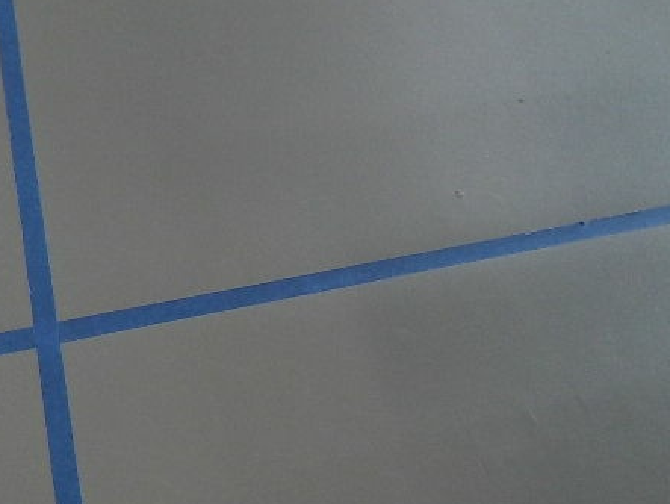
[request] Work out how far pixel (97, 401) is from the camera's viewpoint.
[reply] 30.1 cm.
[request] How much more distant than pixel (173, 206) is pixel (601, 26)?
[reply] 8.1 cm.
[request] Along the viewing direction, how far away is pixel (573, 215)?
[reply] 36.8 cm.
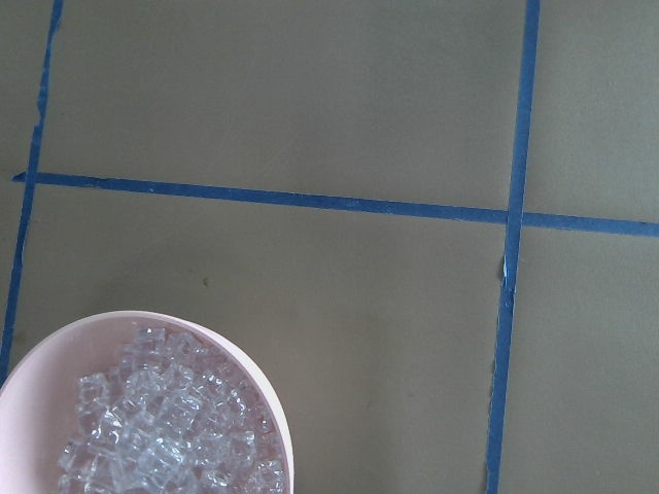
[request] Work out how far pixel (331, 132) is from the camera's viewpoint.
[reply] 38.2 cm.
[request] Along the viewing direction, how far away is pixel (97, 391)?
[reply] 35.0 cm.
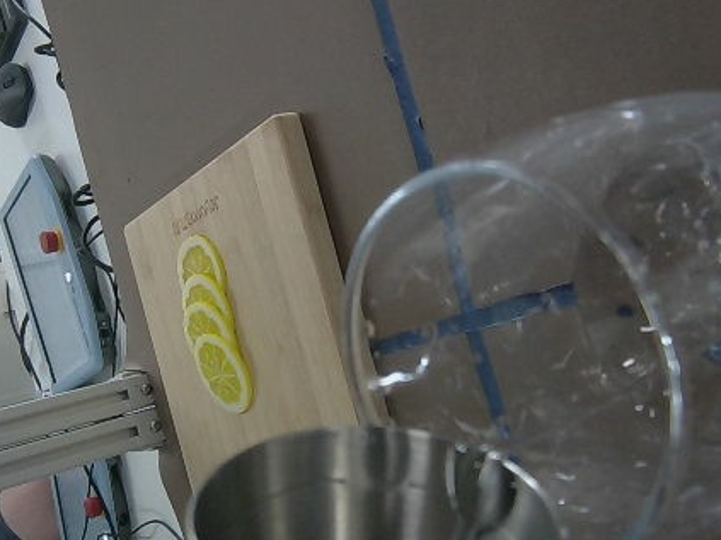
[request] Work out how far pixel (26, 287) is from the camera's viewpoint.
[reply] 114.1 cm.
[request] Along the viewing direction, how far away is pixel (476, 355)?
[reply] 38.7 cm.
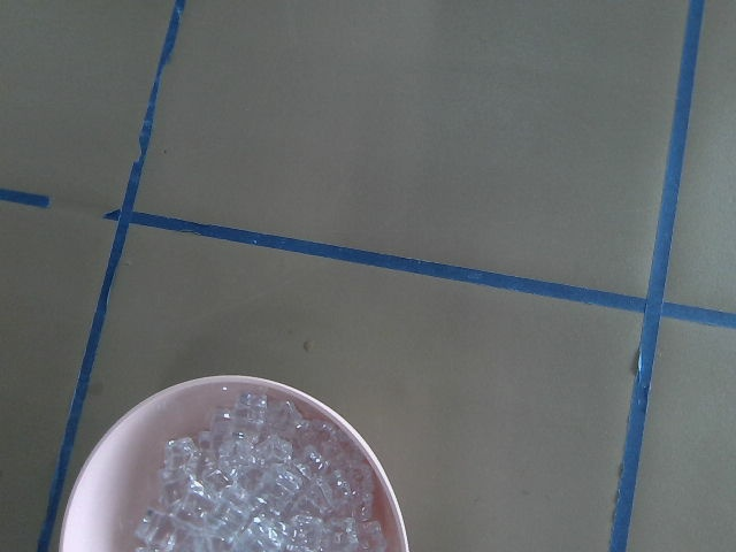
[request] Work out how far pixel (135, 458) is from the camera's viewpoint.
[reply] 34.4 cm.
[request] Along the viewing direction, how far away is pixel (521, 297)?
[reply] 38.0 cm.
